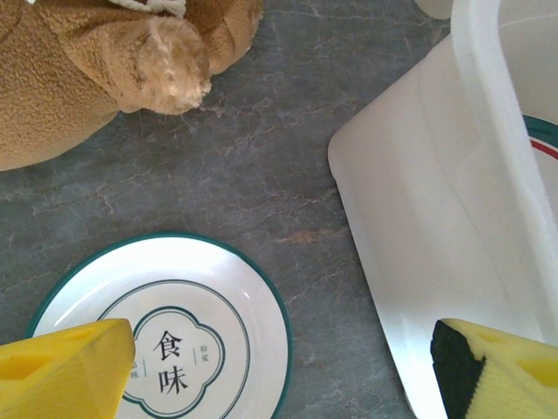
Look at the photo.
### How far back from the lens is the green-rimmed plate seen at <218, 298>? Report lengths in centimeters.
25.9

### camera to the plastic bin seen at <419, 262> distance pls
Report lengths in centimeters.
23.1

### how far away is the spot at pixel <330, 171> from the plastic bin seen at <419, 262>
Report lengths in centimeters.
11.1

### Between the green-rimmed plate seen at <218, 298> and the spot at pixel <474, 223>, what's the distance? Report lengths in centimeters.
17.8

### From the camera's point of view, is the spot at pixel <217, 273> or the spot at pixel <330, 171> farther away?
spot at pixel <330, 171>

